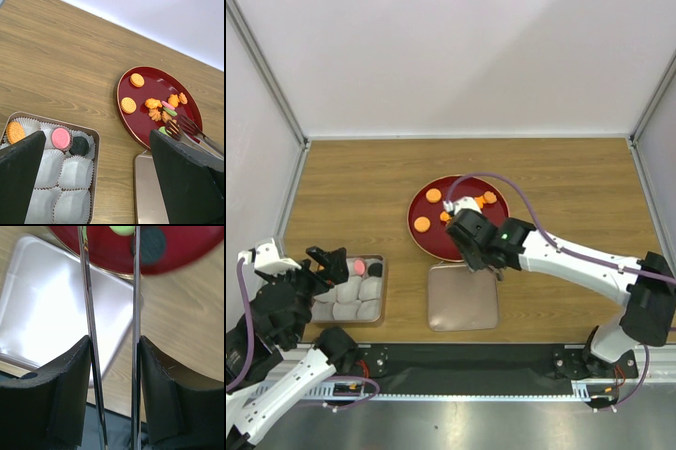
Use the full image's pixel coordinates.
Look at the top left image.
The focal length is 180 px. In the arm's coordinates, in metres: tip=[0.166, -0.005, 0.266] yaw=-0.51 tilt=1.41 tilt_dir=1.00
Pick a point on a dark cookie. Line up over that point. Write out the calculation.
Dark cookie: at (79, 146)
Where the gripper would land: (56, 179)
Error right in the picture ≈ 0.042 m
Error up in the picture ≈ 0.070 m
Picture right, in the arm's axes = (cos(yaw), sin(yaw)) = (cos(-0.51), sin(-0.51)) = (0.873, -0.488)
Picture up, in the arm's axes = (-sin(yaw), cos(yaw)) = (0.488, 0.873)
Move = error right × picture right + error up × picture up = 0.042 × (0.873, -0.488) + 0.070 × (0.488, 0.873) = (0.071, 0.041) m
New position = tip + move = (0.166, -0.005) + (0.071, 0.041) = (0.237, 0.036) m
Distance to move = √(0.071² + 0.041²) = 0.082 m
Lined up to begin with (within 0.02 m)? 0.082 ≥ 0.02, so no
